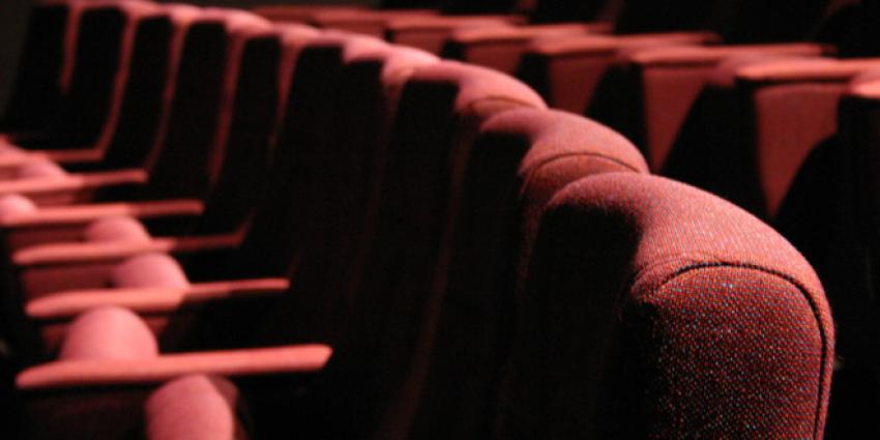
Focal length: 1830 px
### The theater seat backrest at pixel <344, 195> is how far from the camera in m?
2.29 m

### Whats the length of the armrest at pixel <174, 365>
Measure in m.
0.36 m

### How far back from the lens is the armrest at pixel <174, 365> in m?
2.08 m

